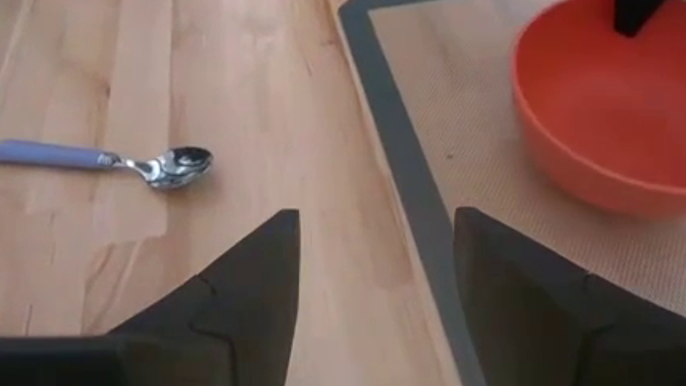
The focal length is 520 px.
Does moving the lilac handle to the image centre require decreasing its x-coordinate? Answer in JSON.
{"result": "no"}
If this photo were flipped top to bottom, which half would the red bowl at (666, 104) appear in, left or right? Answer in JSON.
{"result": "right"}
